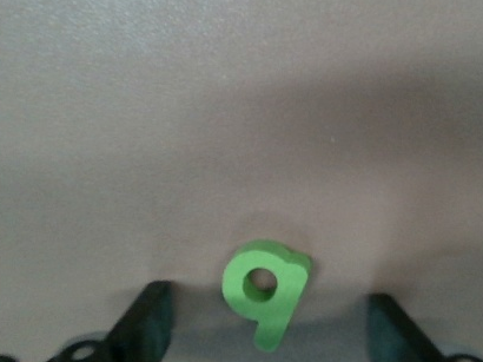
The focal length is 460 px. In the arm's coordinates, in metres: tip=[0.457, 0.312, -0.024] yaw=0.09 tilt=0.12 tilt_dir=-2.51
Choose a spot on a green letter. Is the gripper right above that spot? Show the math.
Green letter: pixel (265, 289)
Spot straight below the gripper: (275, 304)
Offset right in the image ≈ 0.000 m
Offset up in the image ≈ 0.014 m
Image right, in the arm's axes = (cos(yaw), sin(yaw)) = (cos(0.09), sin(0.09)) = (0.996, 0.090)
Image up, in the arm's axes = (-sin(yaw), cos(yaw)) = (-0.090, 0.996)
Move = offset right × image right + offset up × image up = 0.000 × (0.996, 0.090) + 0.014 × (-0.090, 0.996) = (-0.001, 0.014) m
Goal = tip + move = (0.457, 0.312) + (-0.001, 0.014) = (0.456, 0.326) m
Length of the move = √((-0.001)² + 0.014²) = 0.014 m
Lined up (within 0.02 m)? 0.014 < 0.02, so yes
